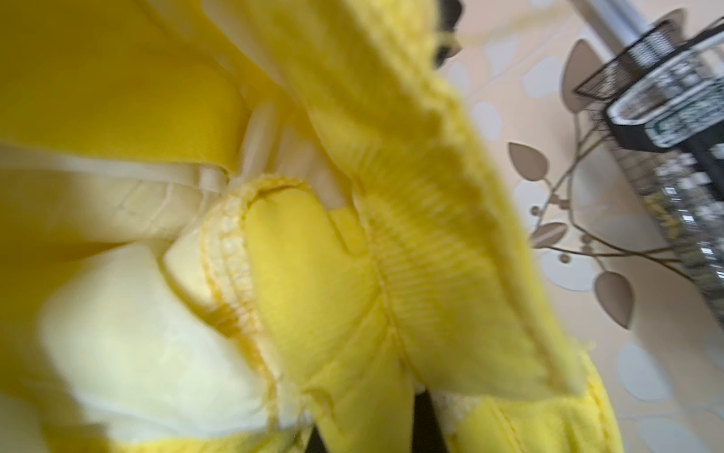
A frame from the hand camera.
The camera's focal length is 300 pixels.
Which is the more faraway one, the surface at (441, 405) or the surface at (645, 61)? the surface at (645, 61)
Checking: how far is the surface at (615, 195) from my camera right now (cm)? ~42.4 cm
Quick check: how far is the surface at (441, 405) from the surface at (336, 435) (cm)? ~3.4 cm
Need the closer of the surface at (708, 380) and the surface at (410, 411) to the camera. the surface at (410, 411)
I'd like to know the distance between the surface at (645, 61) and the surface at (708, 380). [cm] ~38.9 cm
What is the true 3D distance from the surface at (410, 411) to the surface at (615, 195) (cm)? ~50.3 cm
